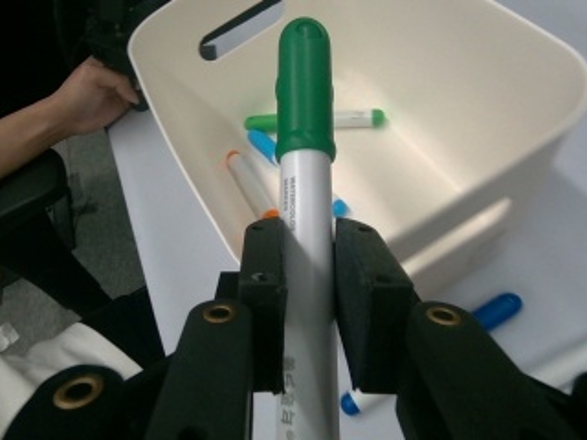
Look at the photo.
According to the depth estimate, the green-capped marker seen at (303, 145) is 4 in from the camera.
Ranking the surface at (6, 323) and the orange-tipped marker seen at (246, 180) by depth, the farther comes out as the surface at (6, 323).
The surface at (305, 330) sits 3 in from the camera.
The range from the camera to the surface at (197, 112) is 14 in.
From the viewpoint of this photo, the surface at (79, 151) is 61 in away.
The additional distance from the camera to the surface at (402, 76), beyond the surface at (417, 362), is 11 in.
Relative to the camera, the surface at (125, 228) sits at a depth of 51 in.
